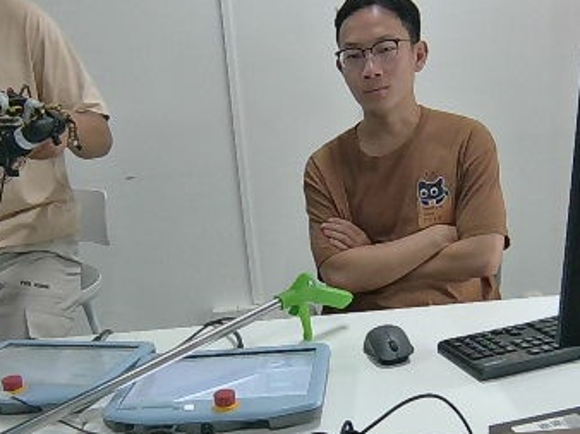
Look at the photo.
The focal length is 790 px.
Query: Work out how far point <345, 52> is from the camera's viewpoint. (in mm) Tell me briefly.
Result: The distance between the lens and point <345, 52> is 1585 mm.
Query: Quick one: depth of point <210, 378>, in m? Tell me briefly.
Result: The z-distance from the camera to point <210, 378> is 1.138 m.
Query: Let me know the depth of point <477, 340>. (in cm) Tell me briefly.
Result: Seen from the camera, point <477, 340> lies at a depth of 121.3 cm.
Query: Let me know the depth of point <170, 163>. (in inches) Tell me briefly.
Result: Seen from the camera, point <170, 163> lies at a depth of 105.4 in.
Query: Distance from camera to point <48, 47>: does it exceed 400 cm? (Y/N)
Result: N.
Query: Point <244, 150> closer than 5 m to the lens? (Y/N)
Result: Y.
